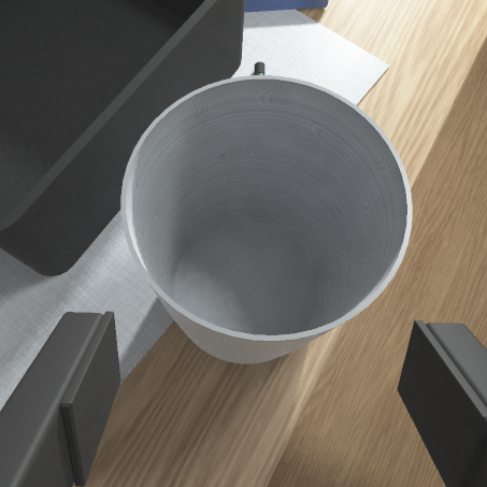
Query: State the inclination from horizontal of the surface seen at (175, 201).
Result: Around 89 deg
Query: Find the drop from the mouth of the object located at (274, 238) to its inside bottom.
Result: Around 179 millimetres
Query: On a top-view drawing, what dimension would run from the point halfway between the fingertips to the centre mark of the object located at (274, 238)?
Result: Around 77 millimetres
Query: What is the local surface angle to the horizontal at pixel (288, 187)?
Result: Around 89 deg
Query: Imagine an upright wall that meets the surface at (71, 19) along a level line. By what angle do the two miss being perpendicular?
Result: Around 0 deg
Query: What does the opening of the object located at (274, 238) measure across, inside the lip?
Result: Around 129 millimetres
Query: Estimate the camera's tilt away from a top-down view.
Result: Around 20 deg
